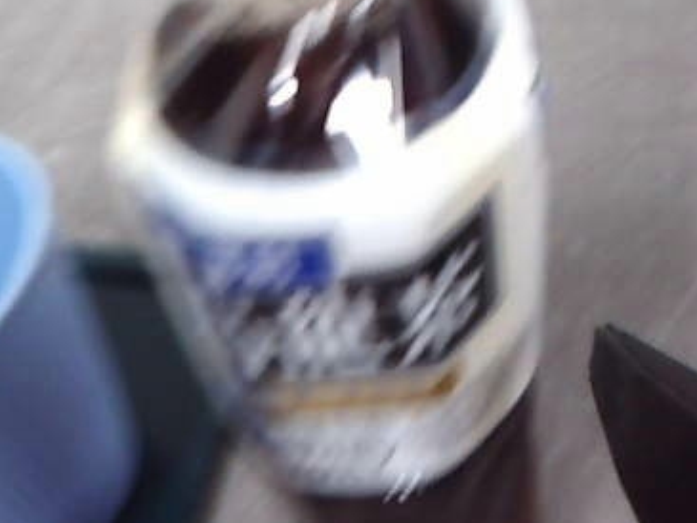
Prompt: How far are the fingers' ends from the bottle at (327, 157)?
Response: The Euclidean distance from the gripper fingertips to the bottle at (327, 157) is 3.6 cm.

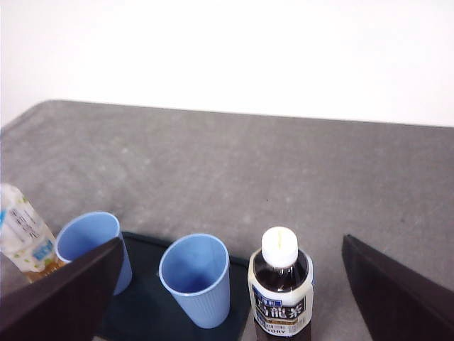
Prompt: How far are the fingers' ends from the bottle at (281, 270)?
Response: The Euclidean distance from the gripper fingertips to the bottle at (281, 270) is 17.0 cm.

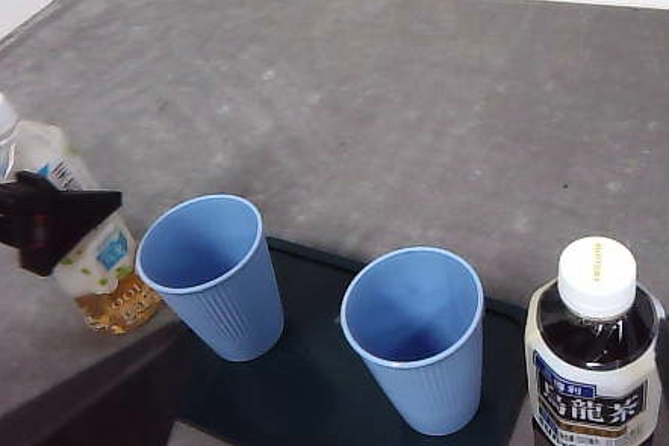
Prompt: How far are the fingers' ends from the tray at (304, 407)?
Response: The Euclidean distance from the gripper fingertips to the tray at (304, 407) is 37.9 cm.

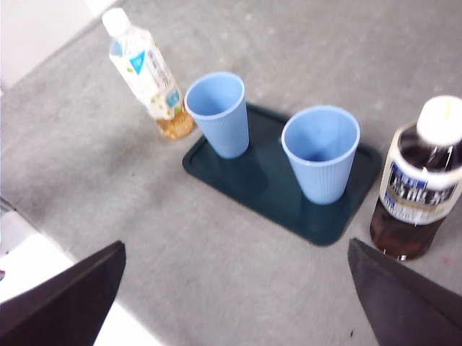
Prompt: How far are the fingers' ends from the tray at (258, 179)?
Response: The Euclidean distance from the gripper fingertips to the tray at (258, 179) is 35.1 cm.

